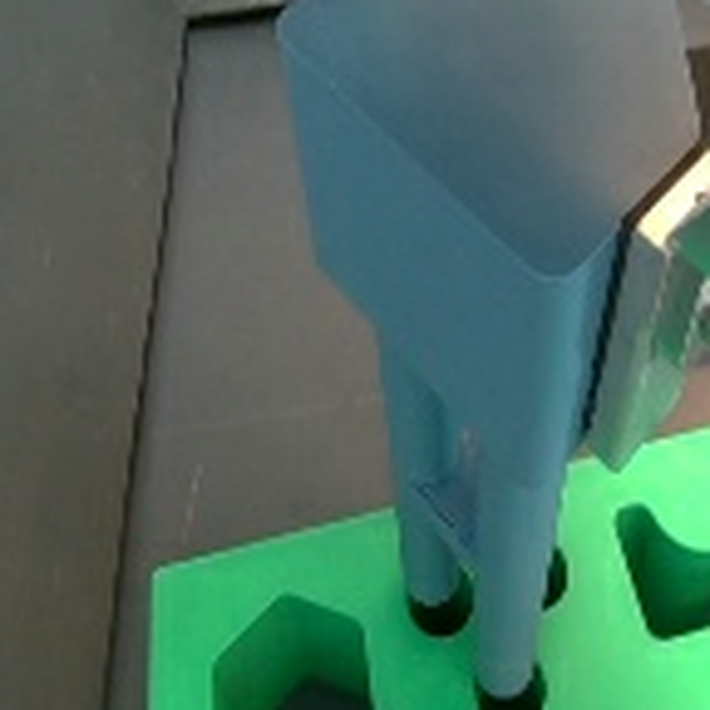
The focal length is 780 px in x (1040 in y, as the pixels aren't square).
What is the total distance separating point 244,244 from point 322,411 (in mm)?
99

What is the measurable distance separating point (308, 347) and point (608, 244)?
0.263 metres

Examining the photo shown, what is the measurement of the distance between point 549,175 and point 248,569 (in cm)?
16.8

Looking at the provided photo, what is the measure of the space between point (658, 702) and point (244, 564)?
5.40 inches

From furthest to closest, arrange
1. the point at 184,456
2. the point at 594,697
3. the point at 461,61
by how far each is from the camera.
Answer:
the point at 184,456
the point at 594,697
the point at 461,61

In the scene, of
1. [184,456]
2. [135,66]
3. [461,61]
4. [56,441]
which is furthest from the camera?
[135,66]

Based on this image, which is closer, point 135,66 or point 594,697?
point 594,697

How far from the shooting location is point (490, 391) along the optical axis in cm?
14.1

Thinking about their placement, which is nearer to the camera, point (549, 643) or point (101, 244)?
point (549, 643)

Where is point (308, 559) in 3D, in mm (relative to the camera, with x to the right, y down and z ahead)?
(-15, 52, 260)

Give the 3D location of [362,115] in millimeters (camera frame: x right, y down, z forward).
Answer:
(2, -31, 135)

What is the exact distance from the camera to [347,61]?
5.40 inches

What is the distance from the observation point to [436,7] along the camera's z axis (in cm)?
14.2

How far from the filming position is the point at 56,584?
29.6 centimetres

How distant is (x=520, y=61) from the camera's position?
13.6 centimetres

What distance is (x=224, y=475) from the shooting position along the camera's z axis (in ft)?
1.126

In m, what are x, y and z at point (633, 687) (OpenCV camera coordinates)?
(0.085, 0.076, 0.223)

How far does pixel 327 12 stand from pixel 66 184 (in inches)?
10.94

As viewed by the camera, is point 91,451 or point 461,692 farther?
point 91,451

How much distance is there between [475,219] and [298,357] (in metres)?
0.253

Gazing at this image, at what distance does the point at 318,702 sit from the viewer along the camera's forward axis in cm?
28.2

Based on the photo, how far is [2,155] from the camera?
36.3cm

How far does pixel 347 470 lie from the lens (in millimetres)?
337
